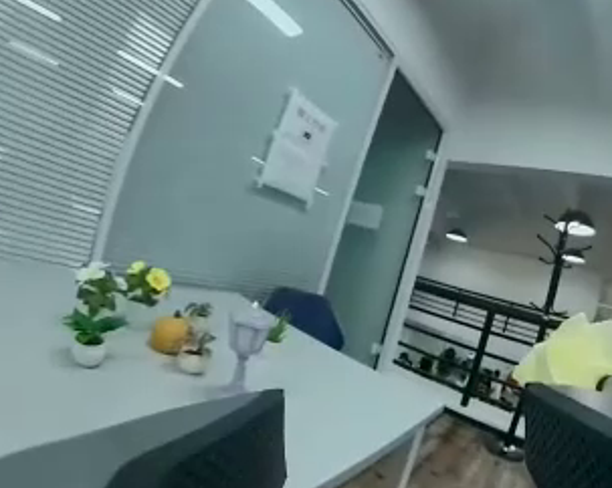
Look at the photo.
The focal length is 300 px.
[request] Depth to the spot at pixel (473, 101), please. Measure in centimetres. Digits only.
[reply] 235
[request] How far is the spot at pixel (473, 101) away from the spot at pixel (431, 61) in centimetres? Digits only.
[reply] 69
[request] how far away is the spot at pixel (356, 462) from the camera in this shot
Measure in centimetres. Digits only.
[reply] 43
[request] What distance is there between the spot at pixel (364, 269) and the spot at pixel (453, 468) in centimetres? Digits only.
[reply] 165
